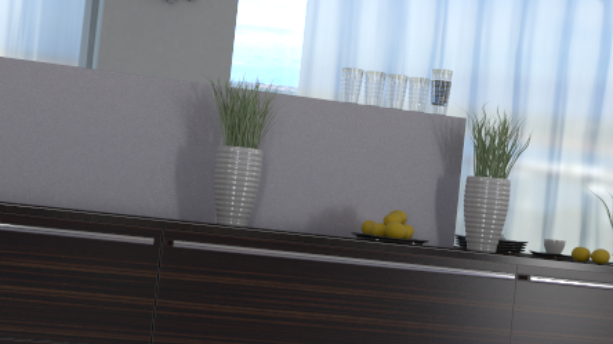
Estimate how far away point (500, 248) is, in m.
4.447
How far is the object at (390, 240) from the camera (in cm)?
388.7
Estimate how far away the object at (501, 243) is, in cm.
445.8
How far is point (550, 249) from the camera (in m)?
4.499
